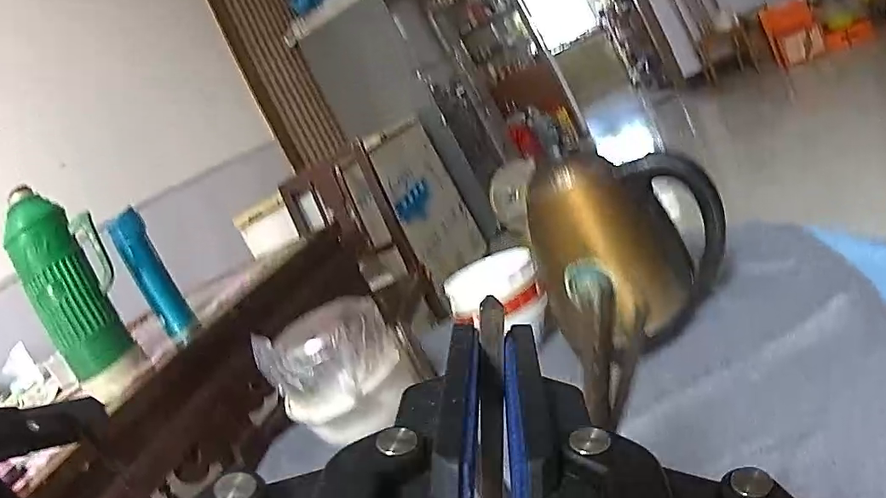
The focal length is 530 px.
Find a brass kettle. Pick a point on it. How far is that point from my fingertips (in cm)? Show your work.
Where the fingertips would meet: at (489, 344), depth ≈ 12.9 cm
Brass kettle: at (596, 212), depth ≈ 50.2 cm
Ahead = object depth - fingertip depth = 50.2 - 12.9 = 37.3 cm
Right of the fingertips ≈ 10.7 cm
Down from the fingertips ≈ -2.5 cm
Total distance = √(ahead² + right² + down²) = √(37.3² + 10.7² + (-2.5)²) = 38.9 cm
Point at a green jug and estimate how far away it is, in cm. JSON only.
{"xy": [61, 285], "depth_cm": 57.1}
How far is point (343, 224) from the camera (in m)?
1.79
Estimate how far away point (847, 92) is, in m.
2.44
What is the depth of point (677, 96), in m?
4.31
